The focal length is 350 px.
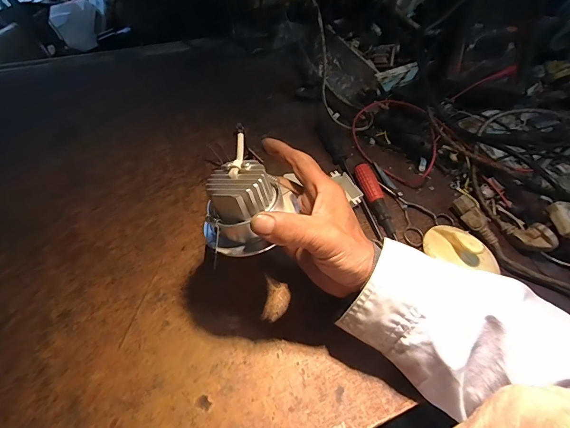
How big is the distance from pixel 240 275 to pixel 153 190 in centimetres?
15.3

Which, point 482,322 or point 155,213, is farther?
point 155,213

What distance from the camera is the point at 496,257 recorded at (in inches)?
15.83

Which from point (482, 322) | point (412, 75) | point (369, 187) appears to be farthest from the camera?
point (412, 75)

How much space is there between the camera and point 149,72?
0.576 meters

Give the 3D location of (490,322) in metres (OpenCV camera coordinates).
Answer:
(0.168, 0.089, 0.284)

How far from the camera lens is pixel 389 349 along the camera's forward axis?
302mm

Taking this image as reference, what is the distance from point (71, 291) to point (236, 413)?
196 mm

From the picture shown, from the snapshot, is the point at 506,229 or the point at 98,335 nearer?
the point at 98,335

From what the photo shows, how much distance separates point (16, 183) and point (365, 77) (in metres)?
0.491

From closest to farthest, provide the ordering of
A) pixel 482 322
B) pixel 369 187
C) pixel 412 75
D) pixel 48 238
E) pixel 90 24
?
1. pixel 482 322
2. pixel 48 238
3. pixel 369 187
4. pixel 412 75
5. pixel 90 24

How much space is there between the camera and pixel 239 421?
0.293m

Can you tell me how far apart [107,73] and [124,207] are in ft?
0.958

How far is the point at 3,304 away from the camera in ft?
1.056

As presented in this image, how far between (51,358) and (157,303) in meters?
0.096

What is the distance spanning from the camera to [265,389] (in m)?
0.309

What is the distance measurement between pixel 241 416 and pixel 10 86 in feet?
1.794

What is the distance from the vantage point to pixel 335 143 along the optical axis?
0.476 m

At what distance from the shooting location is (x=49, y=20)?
150.9cm

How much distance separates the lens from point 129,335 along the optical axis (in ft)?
1.051

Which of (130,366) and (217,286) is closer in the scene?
(130,366)

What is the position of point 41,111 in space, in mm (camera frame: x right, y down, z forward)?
(-366, -153, 520)

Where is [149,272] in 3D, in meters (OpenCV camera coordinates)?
(-0.139, 0.060, 0.356)
